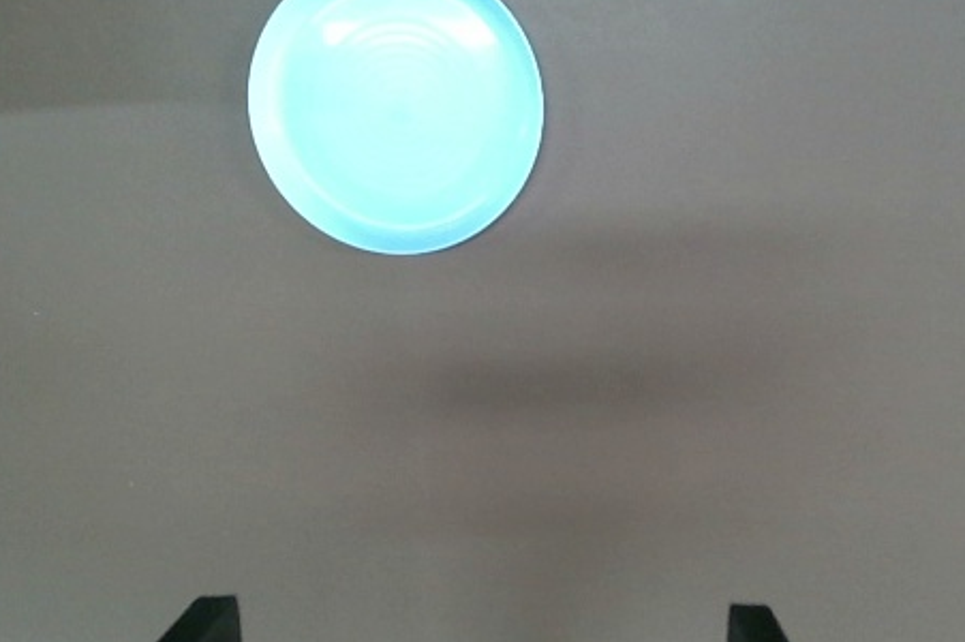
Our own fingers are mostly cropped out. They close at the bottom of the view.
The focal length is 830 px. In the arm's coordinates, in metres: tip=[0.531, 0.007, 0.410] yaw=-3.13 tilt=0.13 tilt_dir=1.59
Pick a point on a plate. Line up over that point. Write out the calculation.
Plate: at (396, 82)
Where the gripper would land: (523, 261)
Gap right in the image ≈ -0.079 m
Gap up in the image ≈ 0.118 m
Image right, in the arm's axes = (cos(yaw), sin(yaw)) = (cos(-3.13), sin(-3.13)) = (-1.000, -0.012)
Image up, in the arm's axes = (-sin(yaw), cos(yaw)) = (0.012, -1.000)
Move = gap right × image right + gap up × image up = -0.079 × (-1.000, -0.012) + 0.118 × (0.012, -1.000) = (0.080, -0.117) m
Target = tip + move = (0.531, 0.007) + (0.080, -0.117) = (0.611, -0.110) m
Distance to move = √(0.080² + (-0.117)²) = 0.142 m
Lined up before moving (within 0.02 m)? 0.142 ≥ 0.02, so no
